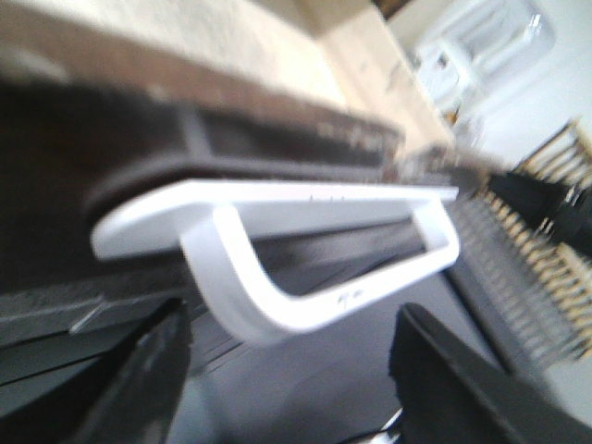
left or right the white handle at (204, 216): Left.
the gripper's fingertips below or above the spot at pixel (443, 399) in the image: Above.
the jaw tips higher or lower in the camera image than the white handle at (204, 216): Lower.
